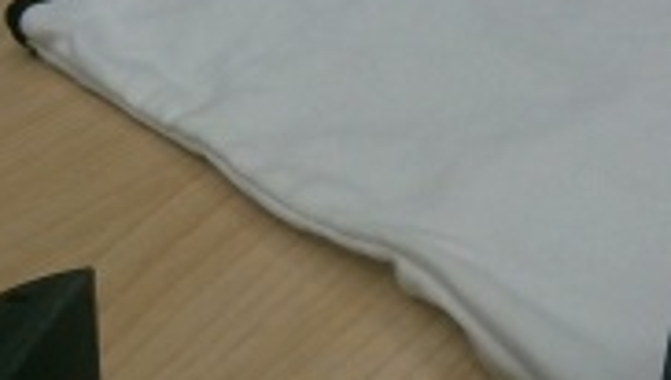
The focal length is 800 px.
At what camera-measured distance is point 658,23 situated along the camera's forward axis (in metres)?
0.19

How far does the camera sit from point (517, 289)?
14.5cm

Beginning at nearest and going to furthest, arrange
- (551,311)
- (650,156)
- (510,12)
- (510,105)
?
(551,311)
(650,156)
(510,105)
(510,12)

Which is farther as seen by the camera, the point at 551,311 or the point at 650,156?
the point at 650,156

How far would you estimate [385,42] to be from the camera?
8.46 inches

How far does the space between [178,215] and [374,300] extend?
56 millimetres

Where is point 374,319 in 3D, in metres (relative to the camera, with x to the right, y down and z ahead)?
(0.007, 0.025, 0.151)

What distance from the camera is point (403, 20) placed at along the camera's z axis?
0.22 m

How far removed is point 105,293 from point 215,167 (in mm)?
41

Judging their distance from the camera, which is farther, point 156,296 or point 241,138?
point 241,138

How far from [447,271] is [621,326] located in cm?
3.1

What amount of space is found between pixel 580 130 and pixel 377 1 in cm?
8.2

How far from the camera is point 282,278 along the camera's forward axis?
16.4cm

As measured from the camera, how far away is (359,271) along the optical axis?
161 millimetres

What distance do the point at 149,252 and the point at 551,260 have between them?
3.45 inches

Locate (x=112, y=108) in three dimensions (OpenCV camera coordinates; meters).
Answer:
(-0.064, -0.023, 0.228)

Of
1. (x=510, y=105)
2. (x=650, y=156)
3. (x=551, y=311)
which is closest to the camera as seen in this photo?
(x=551, y=311)

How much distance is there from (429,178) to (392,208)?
0.45 inches

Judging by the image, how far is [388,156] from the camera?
18.0 centimetres

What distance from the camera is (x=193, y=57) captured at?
232mm

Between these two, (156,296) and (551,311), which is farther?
(156,296)

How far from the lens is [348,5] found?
0.23 meters

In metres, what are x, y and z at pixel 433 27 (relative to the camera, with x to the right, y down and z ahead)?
(0.025, -0.042, 0.215)
